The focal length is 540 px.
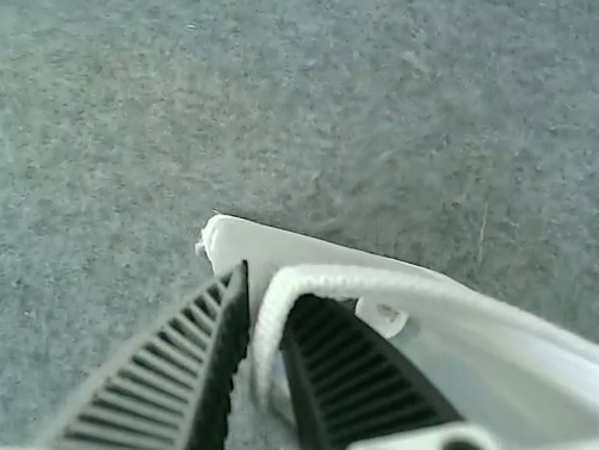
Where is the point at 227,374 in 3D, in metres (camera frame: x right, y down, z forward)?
(-0.014, 0.030, 0.108)

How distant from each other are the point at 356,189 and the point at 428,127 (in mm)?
73

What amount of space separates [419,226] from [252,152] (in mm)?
114

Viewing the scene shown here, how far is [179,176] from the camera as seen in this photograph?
328mm

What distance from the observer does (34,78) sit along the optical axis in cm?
33.8

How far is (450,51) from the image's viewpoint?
1.269 feet

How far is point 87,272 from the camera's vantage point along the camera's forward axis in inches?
11.88

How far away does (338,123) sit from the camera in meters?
0.353

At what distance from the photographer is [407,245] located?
1.072 ft

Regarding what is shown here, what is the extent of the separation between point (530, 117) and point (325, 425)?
34.2cm

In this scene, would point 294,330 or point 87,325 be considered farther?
point 87,325

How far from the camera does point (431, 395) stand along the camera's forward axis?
89 millimetres

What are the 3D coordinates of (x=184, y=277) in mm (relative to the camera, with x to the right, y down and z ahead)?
(-65, 30, 306)

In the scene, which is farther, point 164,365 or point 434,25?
point 434,25

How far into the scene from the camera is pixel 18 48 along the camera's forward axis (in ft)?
1.130

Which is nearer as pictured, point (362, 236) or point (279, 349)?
point (279, 349)

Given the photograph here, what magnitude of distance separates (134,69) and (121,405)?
0.991 feet
